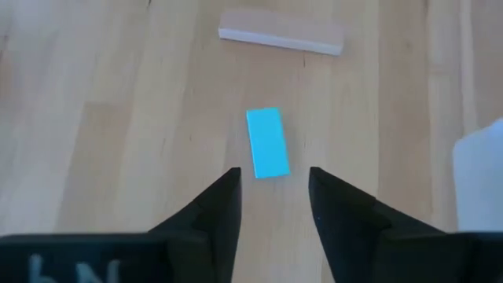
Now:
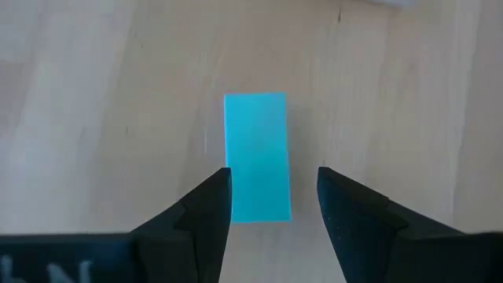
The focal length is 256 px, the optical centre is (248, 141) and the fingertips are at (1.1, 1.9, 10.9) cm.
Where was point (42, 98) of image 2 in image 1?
[138, 122]
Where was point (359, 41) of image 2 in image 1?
[317, 75]
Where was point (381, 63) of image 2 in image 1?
[331, 88]
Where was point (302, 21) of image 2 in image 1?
[284, 66]
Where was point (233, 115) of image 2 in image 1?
[253, 122]
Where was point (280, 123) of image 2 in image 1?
[279, 125]
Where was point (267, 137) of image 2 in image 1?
[273, 133]
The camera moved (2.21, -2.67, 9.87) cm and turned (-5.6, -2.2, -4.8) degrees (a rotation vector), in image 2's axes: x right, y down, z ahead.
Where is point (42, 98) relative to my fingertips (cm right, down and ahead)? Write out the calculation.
Same point in image 1: (138, 122)
Lens distortion: small
Without the rotation = (138, 122) rotated by (5.6, 2.2, 4.8) degrees = (151, 88)
Parallax in x = 151 - 42 = 109 px
Pixels from centre = 151 - 248 = -97 px
Depth = (focal length * move right - pixels from centre * move ahead) / parallax = (256 * 2.21 - (-97) * 9.87) / 109 = (565.76 - (-957.39)) / 109 = 1523.15 / 109 = 14.0 cm
Right of the camera: about -11.5 cm
Down from the camera: about -2.4 cm
Offset = (right, down, depth) - fingertips = (-11.5, -2.4, 14.0) - (1.1, 1.9, 10.9) = (-12.6, -4.3, 3.1) cm
Is that point where the fingertips would close? no
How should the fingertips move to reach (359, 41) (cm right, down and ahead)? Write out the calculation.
Same point in image 1: (317, 75)
Lens distortion: small
Without the rotation = (317, 75) rotated by (5.6, 2.2, 4.8) degrees = (337, 53)
Parallax in x = 337 - 359 = -22 px
Pixels from centre = 337 - 248 = 89 px
Depth = (focal length * move right - pixels from centre * move ahead) / parallax = (256 * 2.21 - 89 * 9.87) / (-22) = (565.76 - 878.43) / (-22) = -312.67 / (-22) = 14.2 cm
Right of the camera = (x - centre x) * depth / focal length = (359 - 248) * 14.2 / 256 = 6.2 cm
Down from the camera = (y - centre y) * depth / focal length = (41 - 141) * 14.2 / 256 = -5.5 cm
Offset = (right, down, depth) - fingertips = (6.2, -5.5, 14.2) - (1.1, 1.9, 10.9) = (5.1, -7.4, 3.3) cm
Is that point where the fingertips would close? no
